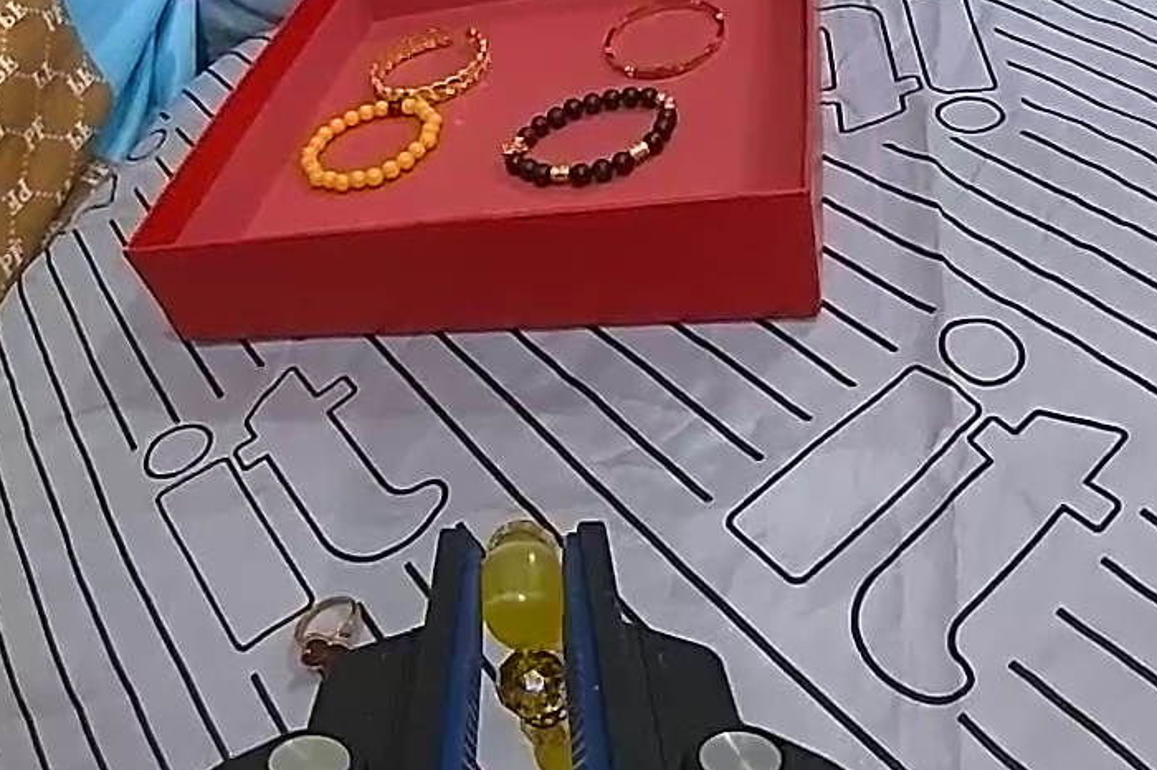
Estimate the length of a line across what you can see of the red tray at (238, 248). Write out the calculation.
True span ≈ 24.8 cm
Opposite edges: (212, 121), (814, 97)
Span in pixels = √((814 − 212)² + (121 − 97)²) = 602 px
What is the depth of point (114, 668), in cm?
28.3
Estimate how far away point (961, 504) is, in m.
0.25
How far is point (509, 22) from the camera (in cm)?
49.3
